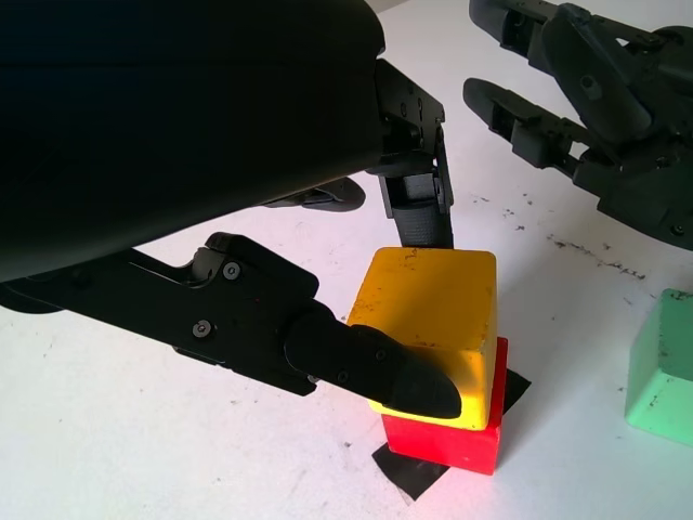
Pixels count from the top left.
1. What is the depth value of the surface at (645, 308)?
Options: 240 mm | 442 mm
240 mm
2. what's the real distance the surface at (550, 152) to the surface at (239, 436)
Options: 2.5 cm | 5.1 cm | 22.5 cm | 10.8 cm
22.5 cm
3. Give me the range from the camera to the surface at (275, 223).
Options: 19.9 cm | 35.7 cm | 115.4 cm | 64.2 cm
35.7 cm
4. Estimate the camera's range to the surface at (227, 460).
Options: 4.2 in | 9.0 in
9.0 in
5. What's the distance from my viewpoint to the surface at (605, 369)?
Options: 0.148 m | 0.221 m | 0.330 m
0.221 m
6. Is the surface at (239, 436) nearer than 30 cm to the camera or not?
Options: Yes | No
Yes
